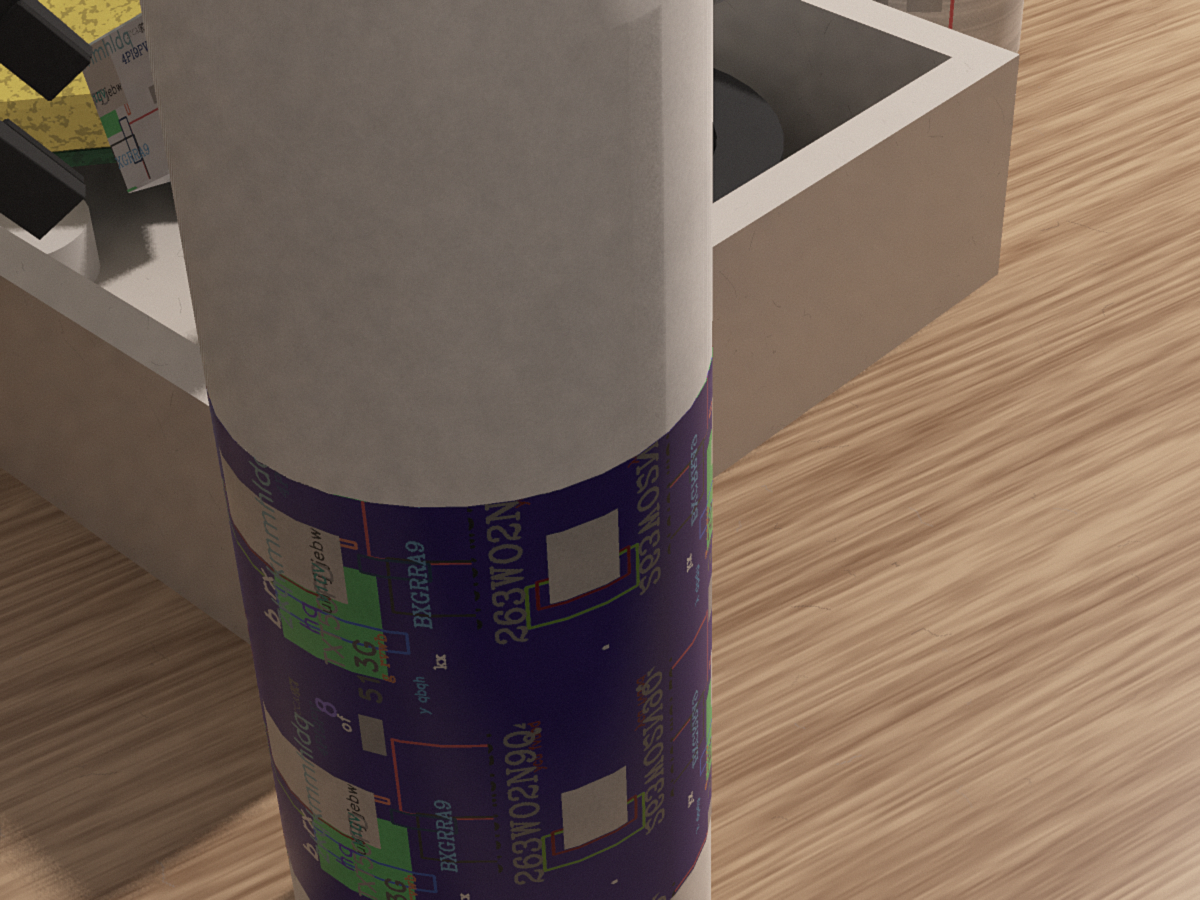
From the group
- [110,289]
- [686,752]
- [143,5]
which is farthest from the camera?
[110,289]

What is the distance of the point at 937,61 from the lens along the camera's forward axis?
632mm

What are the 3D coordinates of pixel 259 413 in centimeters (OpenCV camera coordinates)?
(-5.4, -0.6, 35.1)

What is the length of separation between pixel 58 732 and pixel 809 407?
0.226m

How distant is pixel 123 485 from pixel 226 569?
4.1cm

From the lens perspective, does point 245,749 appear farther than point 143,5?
Yes

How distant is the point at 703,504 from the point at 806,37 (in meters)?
0.311

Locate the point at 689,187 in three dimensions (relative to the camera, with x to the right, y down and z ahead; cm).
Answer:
(1.4, -4.1, 34.0)

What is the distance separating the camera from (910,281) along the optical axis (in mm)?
635

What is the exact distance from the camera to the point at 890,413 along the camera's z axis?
0.619 metres

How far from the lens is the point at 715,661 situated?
1.777 feet

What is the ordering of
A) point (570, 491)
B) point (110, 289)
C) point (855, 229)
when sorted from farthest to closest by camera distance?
point (110, 289) → point (855, 229) → point (570, 491)

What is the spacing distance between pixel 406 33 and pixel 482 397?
0.061 metres

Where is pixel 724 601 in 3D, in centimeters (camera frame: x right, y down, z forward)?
(3.2, 3.9, 55.9)

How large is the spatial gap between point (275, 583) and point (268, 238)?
7.5cm

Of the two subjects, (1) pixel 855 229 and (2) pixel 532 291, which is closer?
(2) pixel 532 291

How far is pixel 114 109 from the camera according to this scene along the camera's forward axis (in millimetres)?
554

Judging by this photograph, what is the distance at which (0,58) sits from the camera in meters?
0.415

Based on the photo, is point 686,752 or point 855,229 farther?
point 855,229

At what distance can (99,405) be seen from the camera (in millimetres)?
547

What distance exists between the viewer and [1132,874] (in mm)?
484

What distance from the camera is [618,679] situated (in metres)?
0.383

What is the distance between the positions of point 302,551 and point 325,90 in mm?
90
